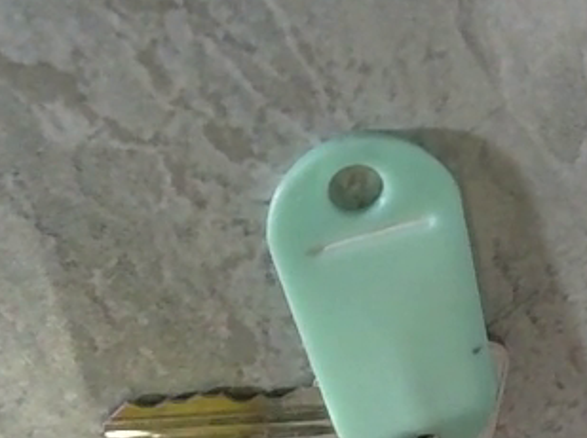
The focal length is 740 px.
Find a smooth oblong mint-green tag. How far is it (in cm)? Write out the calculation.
Location: (365, 220)
Edges: (295, 319), (475, 283)
Size in pixels = √((475 − 295)² + (319 − 283)²) = 184 px
Real size ≈ 2.2 cm
Distance = focal length × real size ÷ size in pixels = 740 × 2.2 ÷ 184 = 8.8 cm
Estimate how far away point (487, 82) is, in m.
0.08
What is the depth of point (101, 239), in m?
0.08
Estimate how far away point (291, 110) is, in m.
0.08
